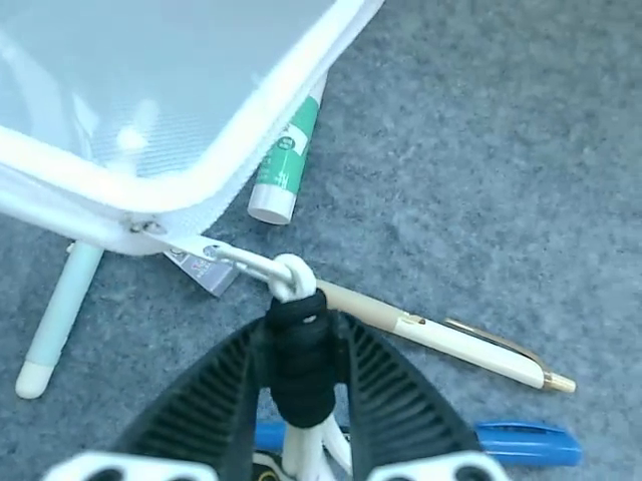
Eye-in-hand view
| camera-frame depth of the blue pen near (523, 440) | 7.2 inches |
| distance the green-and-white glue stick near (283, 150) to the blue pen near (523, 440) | 6.2 inches |
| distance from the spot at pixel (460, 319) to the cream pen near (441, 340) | 0.6 inches |
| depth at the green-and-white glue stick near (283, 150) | 7.9 inches |
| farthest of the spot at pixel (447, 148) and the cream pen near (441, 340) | the spot at pixel (447, 148) |
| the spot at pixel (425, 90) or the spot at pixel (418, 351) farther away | the spot at pixel (425, 90) |
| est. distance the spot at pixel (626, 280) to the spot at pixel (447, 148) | 4.0 inches |
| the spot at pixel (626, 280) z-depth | 8.2 inches |
